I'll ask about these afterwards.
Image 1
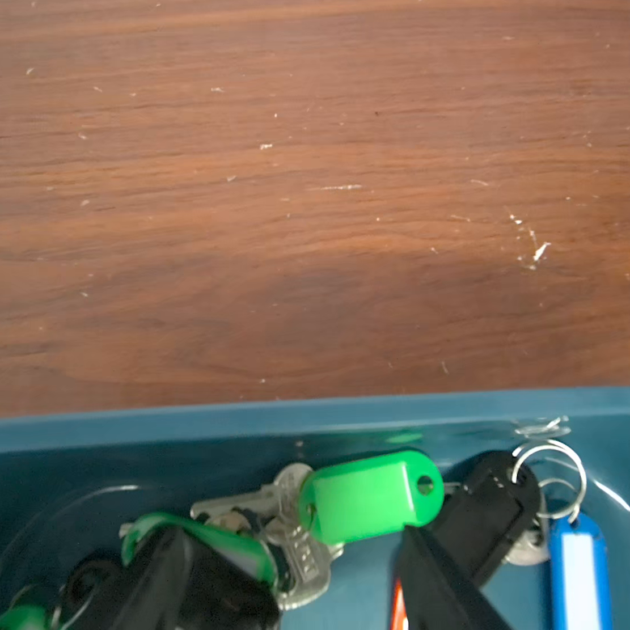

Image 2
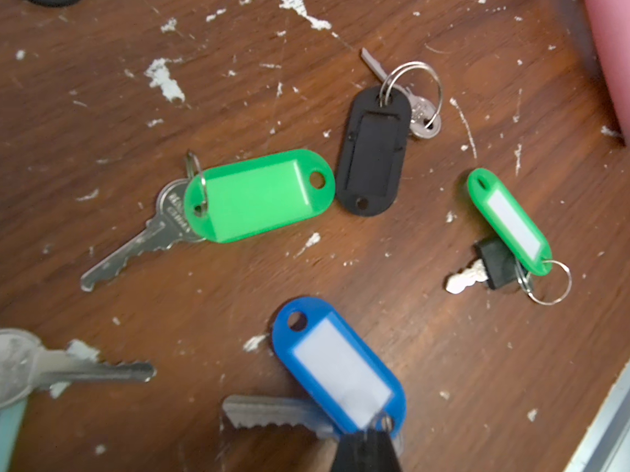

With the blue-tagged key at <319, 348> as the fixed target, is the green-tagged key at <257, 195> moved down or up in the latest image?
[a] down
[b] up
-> [a] down
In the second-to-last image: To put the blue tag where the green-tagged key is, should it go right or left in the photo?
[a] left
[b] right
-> [a] left
